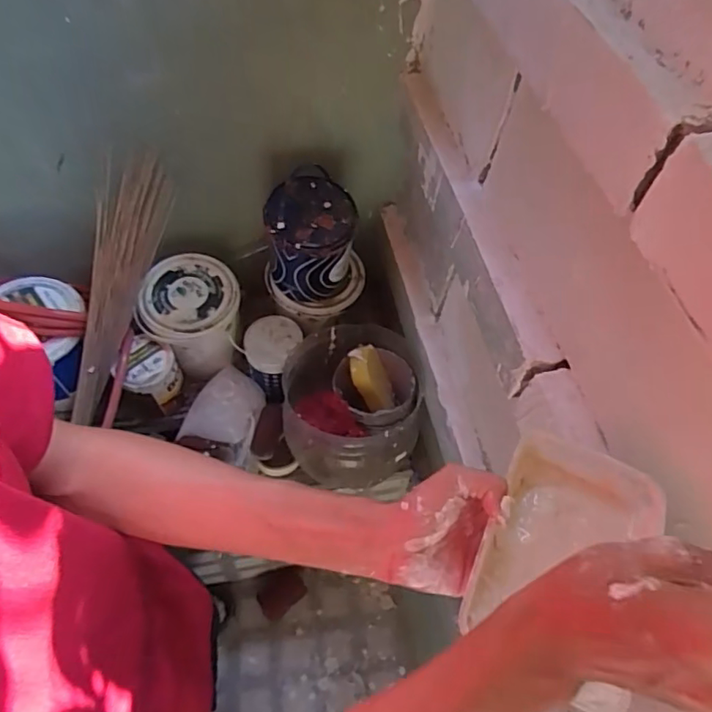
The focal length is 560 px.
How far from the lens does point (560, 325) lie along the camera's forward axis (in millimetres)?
599

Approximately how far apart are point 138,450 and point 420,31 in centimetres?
72.4

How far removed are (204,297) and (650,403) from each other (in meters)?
0.76

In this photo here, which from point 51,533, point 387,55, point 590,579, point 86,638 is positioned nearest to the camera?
point 590,579

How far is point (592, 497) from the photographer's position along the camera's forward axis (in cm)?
44.3

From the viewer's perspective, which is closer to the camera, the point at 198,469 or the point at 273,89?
the point at 198,469

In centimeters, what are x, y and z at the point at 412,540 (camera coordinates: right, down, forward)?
(4.0, 13.0, 40.0)

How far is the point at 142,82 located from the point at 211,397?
50.9cm

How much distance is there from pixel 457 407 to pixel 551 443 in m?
0.41

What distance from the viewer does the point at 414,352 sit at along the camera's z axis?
95.5 cm

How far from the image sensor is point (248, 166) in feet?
3.11

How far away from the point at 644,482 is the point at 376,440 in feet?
1.59

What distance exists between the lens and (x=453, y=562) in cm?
42.7

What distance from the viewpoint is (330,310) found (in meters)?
1.05

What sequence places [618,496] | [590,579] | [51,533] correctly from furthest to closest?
[618,496] > [51,533] > [590,579]

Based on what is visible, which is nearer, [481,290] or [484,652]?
[484,652]

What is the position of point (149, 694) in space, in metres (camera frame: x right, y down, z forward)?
(-0.156, 0.256, 0.437)

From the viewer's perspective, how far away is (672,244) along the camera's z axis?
36.8cm

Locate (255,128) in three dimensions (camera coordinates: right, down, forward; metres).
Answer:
(-0.161, -0.365, 0.897)

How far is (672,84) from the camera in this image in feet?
1.27

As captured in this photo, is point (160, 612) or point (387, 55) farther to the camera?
point (387, 55)

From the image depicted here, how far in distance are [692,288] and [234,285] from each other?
827 mm

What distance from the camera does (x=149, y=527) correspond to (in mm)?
420
